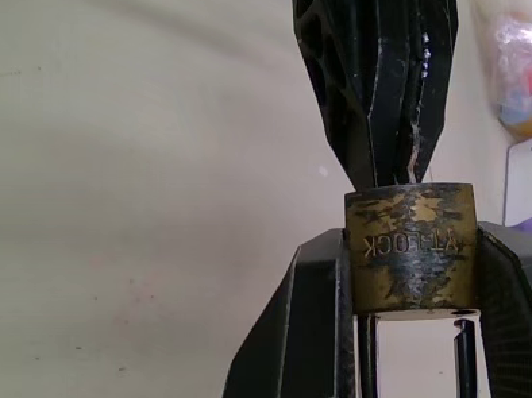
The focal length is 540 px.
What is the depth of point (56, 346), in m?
0.148
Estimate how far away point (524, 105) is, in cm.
40.0
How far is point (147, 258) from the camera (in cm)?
17.6
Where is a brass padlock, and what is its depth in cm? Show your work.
Position in the image: (409, 234)
Endpoints: (350, 251), (474, 251)
Size in the image = 474 − 350 = 124 px
True size ≈ 2.2 cm
Distance = focal length × true size ÷ size in the image = 540 × 2.2 ÷ 124 = 9.6 cm
